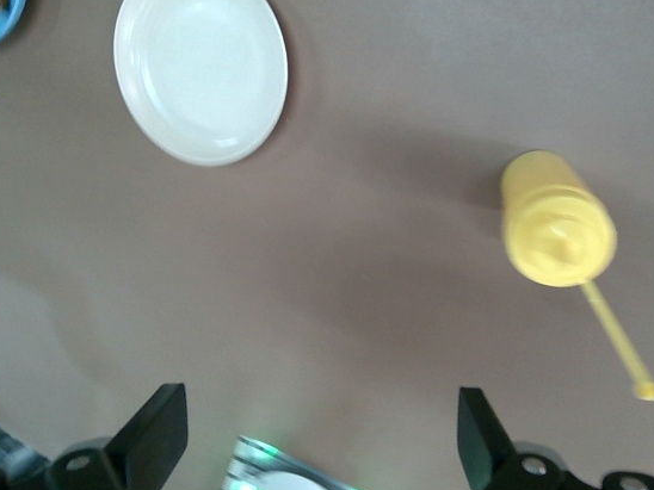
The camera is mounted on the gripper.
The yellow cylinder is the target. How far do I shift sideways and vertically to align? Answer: right 13.5cm, up 4.2cm
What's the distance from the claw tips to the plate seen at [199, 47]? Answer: approximately 42.8cm
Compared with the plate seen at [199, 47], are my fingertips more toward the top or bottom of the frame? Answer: bottom
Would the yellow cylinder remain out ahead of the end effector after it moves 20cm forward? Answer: no
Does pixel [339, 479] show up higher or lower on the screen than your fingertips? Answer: lower
